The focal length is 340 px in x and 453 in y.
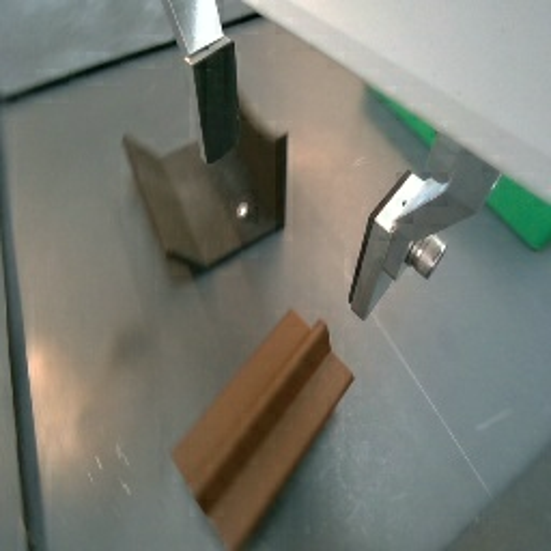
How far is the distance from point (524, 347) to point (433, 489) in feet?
0.376

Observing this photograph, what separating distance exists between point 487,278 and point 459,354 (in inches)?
2.58

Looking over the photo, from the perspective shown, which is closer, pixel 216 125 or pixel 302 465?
pixel 216 125

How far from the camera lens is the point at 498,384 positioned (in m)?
0.236

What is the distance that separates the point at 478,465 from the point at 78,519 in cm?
25.0

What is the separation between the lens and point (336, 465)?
0.699 feet

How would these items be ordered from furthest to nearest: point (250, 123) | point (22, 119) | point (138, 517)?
point (22, 119), point (250, 123), point (138, 517)

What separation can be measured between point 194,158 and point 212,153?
0.606 ft

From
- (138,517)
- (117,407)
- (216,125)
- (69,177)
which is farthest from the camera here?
(69,177)

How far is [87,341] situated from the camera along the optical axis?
25.5 cm

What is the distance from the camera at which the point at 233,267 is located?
285 millimetres

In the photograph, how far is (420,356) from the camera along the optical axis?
24.6cm

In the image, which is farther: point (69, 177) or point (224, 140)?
point (69, 177)

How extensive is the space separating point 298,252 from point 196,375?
4.51 inches

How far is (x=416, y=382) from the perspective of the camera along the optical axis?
0.780 feet

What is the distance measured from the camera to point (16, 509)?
0.194m

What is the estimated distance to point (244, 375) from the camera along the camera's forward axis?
204 millimetres

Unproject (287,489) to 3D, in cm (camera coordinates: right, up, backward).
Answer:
(1.1, -10.0, -20.7)

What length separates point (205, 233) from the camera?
292 millimetres

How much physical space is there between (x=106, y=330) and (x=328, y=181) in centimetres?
22.2

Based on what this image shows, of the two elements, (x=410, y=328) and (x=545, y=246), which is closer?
(x=410, y=328)

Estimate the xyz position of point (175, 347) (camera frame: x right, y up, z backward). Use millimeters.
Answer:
(-70, -41, -252)

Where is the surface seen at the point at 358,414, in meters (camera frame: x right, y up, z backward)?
(0.061, -0.071, -0.228)
